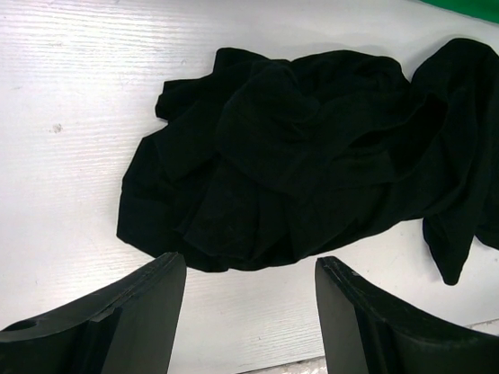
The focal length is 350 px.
How far is the black cloth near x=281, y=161 from where the picture was taken?
[A] 14 centimeters
[B] 24 centimeters
Answer:
B
Is the black cloth on the gripper's right or left side?
[A] left
[B] right
Answer:
B
